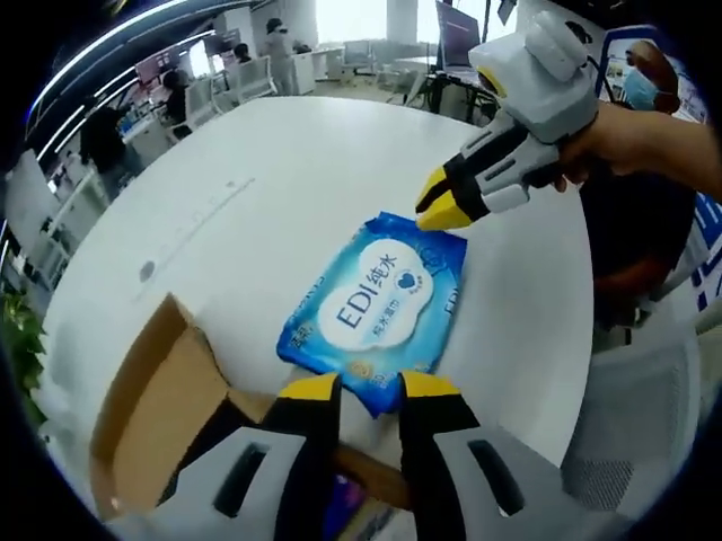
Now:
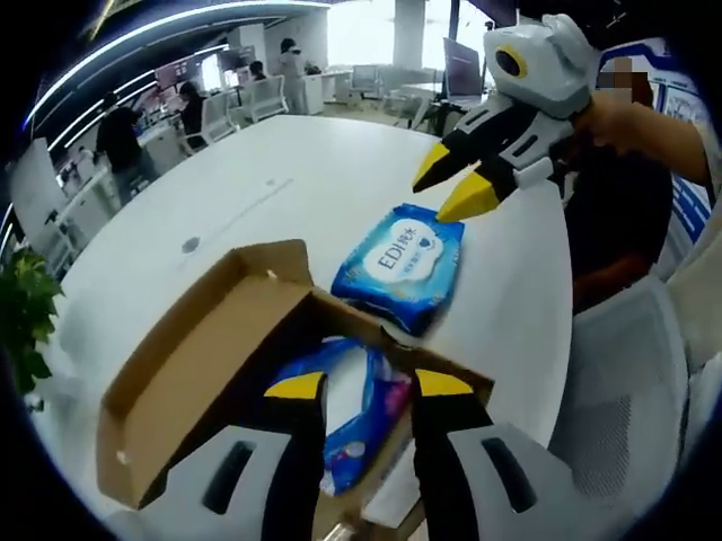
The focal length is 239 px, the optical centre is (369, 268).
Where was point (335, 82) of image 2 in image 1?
[327, 60]
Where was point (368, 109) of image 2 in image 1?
[361, 85]
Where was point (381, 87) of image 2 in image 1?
[375, 62]
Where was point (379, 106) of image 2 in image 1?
[373, 81]
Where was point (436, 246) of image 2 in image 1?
[423, 286]
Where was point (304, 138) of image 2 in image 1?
[276, 123]
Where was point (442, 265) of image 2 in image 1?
[430, 318]
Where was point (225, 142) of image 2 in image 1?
[196, 135]
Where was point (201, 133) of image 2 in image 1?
[186, 122]
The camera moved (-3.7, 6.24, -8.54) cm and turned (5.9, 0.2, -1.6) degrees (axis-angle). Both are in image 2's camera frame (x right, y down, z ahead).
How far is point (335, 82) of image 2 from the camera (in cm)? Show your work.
Match in image 1: (327, 60)
Lens distortion: too large to triangulate
Estimated depth ≈ 354.9 cm
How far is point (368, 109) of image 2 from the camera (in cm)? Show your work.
Match in image 1: (361, 85)
Lens distortion: too large to triangulate
Estimated depth ≈ 357.5 cm
